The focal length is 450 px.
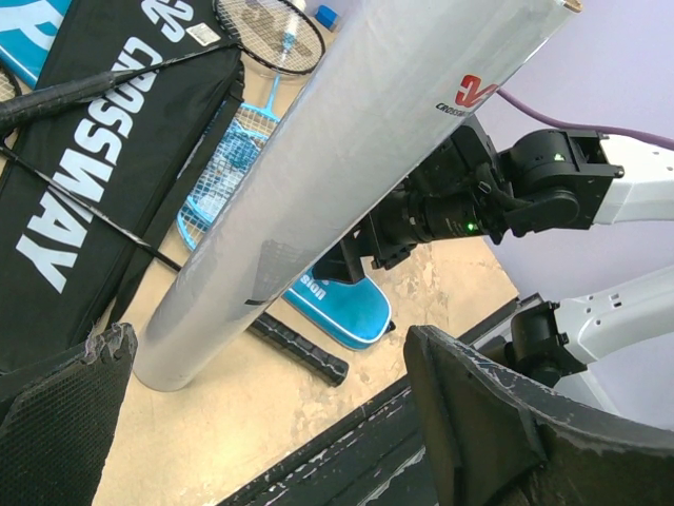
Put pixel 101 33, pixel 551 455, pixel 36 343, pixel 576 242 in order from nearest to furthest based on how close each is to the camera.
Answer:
pixel 551 455 < pixel 36 343 < pixel 101 33 < pixel 576 242

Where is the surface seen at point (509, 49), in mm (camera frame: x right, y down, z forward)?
(57, -67, 154)

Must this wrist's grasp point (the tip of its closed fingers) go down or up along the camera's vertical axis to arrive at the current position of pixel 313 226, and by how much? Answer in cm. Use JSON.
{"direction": "up", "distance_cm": 4.0}

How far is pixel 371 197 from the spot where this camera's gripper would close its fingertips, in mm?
93

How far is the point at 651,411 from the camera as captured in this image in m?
0.780

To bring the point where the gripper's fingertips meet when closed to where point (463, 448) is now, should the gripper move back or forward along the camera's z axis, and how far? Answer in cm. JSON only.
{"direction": "back", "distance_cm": 3.3}

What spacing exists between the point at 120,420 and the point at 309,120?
0.985ft

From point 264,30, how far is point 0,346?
65.0cm

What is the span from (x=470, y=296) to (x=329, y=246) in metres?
0.560

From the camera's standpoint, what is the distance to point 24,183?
40.1 cm

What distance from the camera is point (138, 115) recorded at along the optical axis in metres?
0.510

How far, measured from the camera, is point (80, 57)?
0.502 meters

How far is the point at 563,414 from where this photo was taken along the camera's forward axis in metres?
0.084

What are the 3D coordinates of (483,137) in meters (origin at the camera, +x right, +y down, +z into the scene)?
(0.121, -0.096, 0.385)

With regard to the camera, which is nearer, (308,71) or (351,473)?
(351,473)

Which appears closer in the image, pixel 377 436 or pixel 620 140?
pixel 620 140

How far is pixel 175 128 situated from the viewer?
1.729ft

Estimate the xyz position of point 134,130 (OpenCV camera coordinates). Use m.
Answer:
(-0.229, -0.138, 0.494)

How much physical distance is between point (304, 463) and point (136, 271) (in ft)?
0.807

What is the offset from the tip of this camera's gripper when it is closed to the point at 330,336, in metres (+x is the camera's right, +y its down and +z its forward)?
(0.010, 0.072, 0.385)

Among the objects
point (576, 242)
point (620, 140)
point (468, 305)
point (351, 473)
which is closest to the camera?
point (620, 140)

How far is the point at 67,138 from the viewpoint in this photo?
17.59 inches

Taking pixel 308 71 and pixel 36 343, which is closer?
pixel 36 343

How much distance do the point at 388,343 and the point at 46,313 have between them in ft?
1.270

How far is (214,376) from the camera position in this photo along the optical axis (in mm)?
423

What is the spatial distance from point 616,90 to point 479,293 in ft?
1.219

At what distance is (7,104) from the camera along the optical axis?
0.402 metres
